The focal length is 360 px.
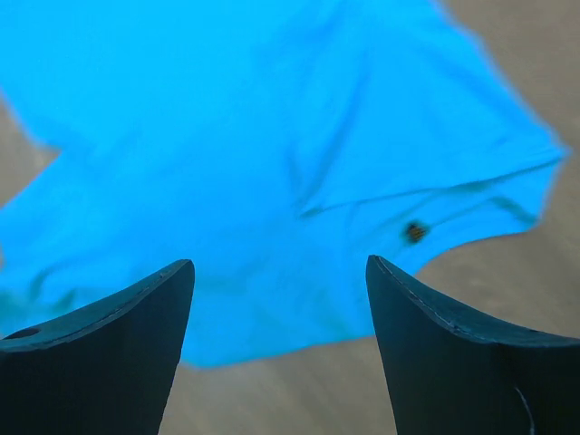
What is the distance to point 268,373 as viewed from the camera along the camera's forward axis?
291mm

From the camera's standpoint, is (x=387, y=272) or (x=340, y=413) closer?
(x=387, y=272)

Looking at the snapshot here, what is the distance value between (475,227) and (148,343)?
0.898ft

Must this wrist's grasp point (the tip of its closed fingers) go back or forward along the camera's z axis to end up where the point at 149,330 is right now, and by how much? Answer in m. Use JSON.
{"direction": "back", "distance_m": 0.046}

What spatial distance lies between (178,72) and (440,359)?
0.934ft

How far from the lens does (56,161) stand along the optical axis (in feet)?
0.942

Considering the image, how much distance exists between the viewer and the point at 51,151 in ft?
0.948

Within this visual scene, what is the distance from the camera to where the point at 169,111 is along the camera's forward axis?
0.286 meters

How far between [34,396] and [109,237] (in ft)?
0.809

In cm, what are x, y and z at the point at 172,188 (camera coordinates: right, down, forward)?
(-9.6, -2.6, 29.0)

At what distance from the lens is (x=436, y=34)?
0.939ft

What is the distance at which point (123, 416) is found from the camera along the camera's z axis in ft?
0.289

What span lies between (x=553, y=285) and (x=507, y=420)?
1.013 feet

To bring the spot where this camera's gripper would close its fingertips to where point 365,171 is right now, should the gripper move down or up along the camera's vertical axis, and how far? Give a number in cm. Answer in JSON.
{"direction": "up", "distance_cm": 5.8}

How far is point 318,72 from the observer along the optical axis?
0.286m

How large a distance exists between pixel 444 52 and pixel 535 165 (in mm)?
119

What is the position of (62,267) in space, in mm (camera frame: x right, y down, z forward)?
(-177, 37, 273)

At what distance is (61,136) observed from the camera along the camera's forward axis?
0.289 metres

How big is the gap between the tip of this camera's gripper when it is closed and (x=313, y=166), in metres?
0.146

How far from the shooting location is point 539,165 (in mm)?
294

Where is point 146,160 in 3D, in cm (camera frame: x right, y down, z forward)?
(-11.8, -4.8, 28.9)

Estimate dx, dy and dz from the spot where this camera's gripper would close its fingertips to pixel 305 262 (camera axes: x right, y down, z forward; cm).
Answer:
(1.6, 1.4, 13.2)

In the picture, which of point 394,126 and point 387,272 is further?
point 394,126

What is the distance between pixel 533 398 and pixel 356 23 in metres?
0.302
